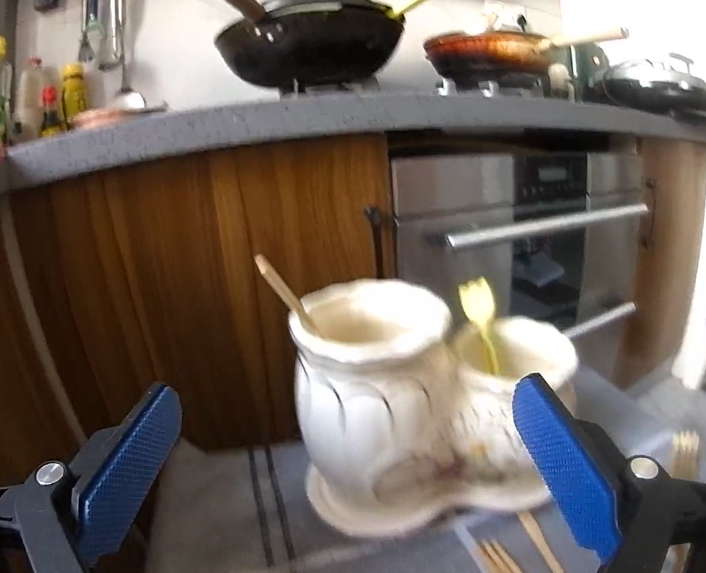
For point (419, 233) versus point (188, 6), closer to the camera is point (419, 233).
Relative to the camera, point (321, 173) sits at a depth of 47 cm.
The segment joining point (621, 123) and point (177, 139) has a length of 72 cm.
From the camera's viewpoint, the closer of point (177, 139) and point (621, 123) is point (177, 139).
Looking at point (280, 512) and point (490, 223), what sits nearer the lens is point (280, 512).
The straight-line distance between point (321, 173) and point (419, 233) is 16 cm.
